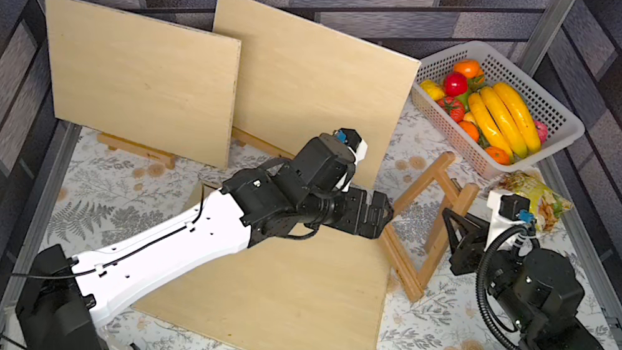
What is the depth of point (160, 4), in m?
1.09
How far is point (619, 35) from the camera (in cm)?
90.3
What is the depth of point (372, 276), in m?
0.90
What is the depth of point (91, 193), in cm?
101.3
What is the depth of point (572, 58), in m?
1.06
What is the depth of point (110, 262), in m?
0.45
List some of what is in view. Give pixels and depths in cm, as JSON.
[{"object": "yellow banana bunch", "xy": [501, 113], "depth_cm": 103.5}, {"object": "white plastic basket", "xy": [490, 109], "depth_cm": 105.3}, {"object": "orange fruit top", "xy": [471, 68], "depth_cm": 113.0}, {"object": "yellow lemon", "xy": [429, 85], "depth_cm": 112.5}, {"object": "red apple", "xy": [456, 82], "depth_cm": 107.1}]
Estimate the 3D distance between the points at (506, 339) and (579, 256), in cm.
53.6
